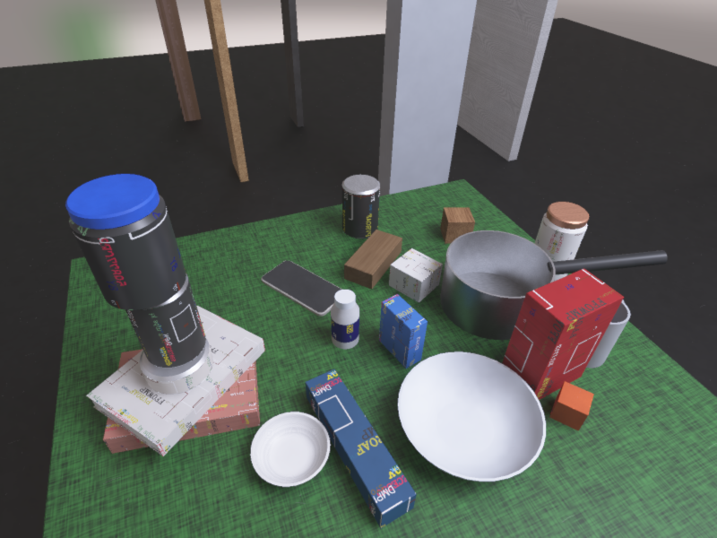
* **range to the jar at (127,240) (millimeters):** 425
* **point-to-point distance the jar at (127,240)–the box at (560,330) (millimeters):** 479
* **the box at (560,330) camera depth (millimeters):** 542
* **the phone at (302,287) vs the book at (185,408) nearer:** book
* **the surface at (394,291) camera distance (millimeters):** 813
